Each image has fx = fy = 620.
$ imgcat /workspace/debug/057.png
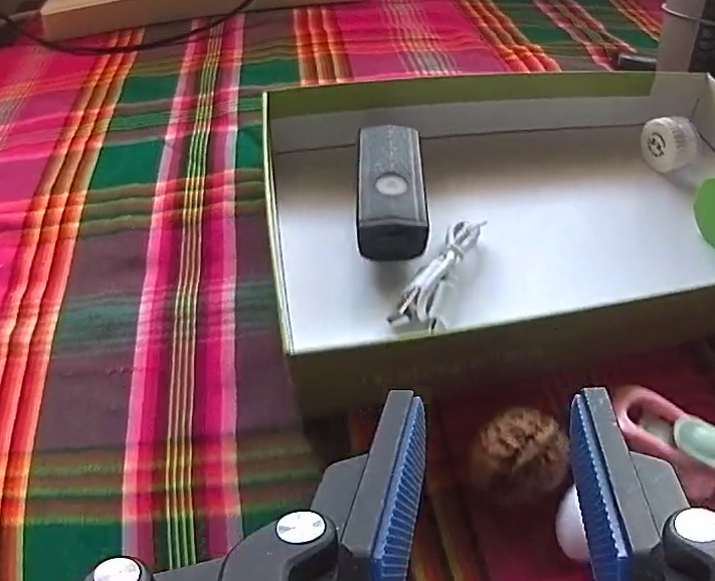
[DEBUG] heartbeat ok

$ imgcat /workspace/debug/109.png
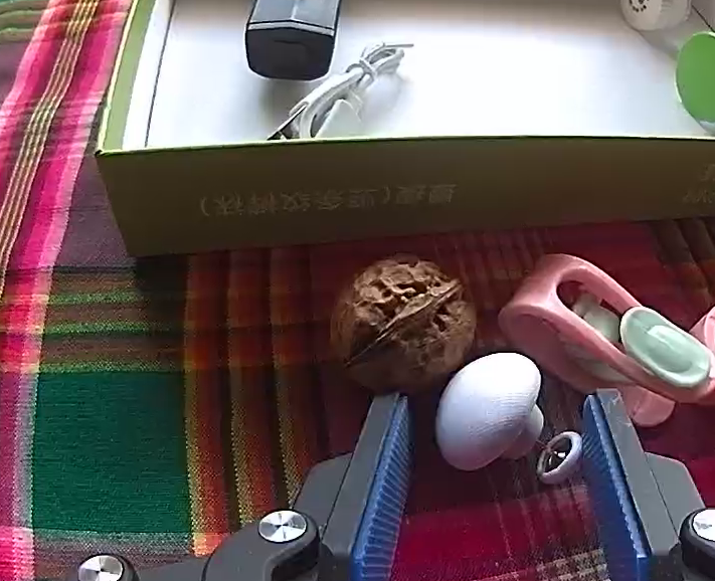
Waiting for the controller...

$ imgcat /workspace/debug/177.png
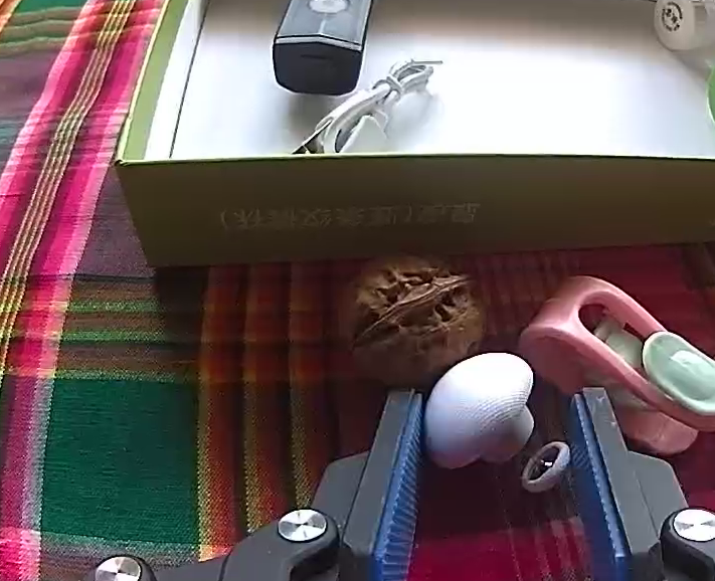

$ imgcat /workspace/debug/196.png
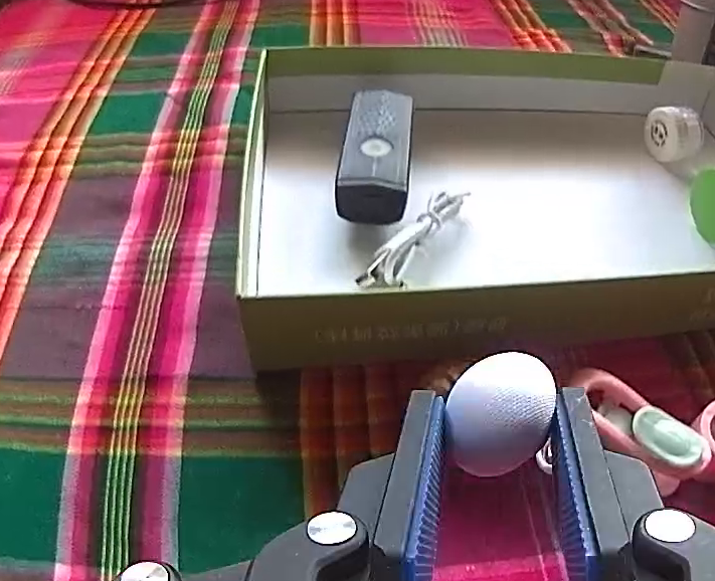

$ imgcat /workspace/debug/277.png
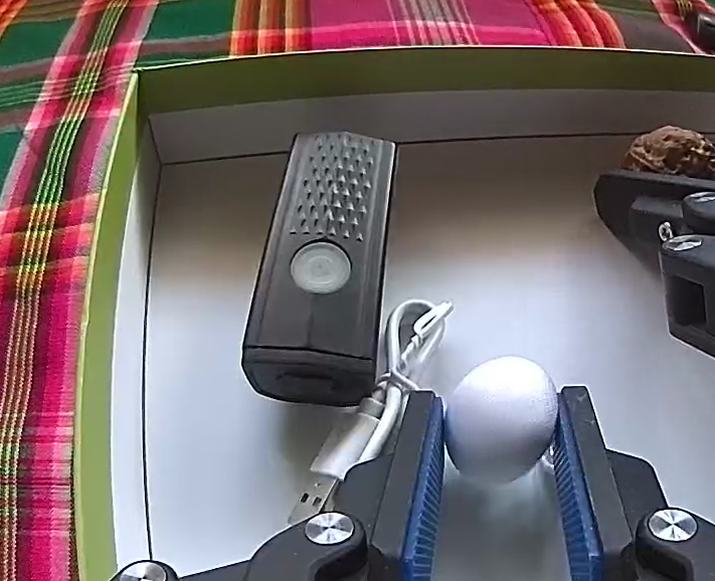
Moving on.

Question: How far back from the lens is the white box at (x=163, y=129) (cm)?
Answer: Estimated at 16.6 centimetres.

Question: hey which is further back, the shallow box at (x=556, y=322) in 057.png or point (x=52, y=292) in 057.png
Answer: Point (x=52, y=292) in 057.png lies farther out.

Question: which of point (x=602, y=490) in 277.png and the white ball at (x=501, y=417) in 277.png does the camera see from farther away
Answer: The white ball at (x=501, y=417) in 277.png, I'd say.

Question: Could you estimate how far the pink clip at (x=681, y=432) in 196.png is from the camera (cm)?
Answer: 15.5 centimetres.

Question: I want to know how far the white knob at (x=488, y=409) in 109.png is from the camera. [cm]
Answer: 11.2 centimetres, roughly.

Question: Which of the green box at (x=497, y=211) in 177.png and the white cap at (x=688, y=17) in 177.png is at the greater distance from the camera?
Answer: The white cap.

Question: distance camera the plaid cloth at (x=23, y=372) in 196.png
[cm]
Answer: Approximately 19.5 centimetres.

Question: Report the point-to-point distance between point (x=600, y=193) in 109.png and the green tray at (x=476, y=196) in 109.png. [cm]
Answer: approx 3.5 centimetres

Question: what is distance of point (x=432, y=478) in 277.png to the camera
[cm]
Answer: The depth is 10.1 centimetres.

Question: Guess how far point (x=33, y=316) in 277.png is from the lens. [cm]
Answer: Looks like 15.1 centimetres.

